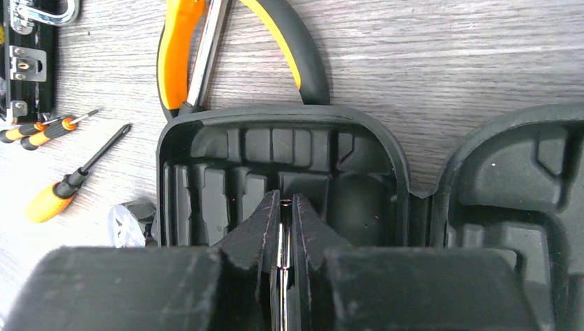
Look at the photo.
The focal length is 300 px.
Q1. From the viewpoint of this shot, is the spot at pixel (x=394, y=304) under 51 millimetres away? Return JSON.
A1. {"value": true}

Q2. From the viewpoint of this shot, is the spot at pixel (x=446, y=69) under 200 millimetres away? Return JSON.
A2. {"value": true}

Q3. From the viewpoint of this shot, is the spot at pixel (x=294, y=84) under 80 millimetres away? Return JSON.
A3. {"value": false}

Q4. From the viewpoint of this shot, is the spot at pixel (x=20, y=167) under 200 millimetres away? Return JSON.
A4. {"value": false}

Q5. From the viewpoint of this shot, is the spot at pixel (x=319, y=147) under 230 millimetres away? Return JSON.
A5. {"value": true}

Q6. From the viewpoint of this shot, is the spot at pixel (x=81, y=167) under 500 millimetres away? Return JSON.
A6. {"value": true}

